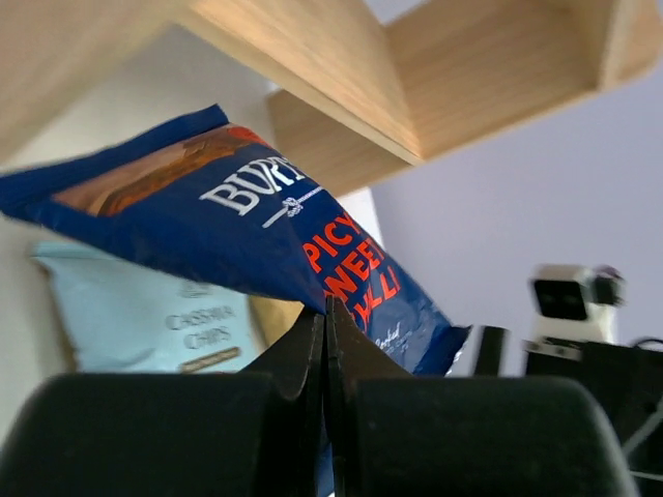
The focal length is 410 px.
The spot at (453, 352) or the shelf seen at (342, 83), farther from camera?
shelf seen at (342, 83)
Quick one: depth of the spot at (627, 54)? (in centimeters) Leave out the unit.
41.1
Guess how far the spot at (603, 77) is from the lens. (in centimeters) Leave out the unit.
39.5
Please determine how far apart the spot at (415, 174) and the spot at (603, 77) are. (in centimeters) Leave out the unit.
55.7
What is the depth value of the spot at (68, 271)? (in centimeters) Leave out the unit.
26.6
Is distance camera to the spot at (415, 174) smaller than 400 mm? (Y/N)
N.
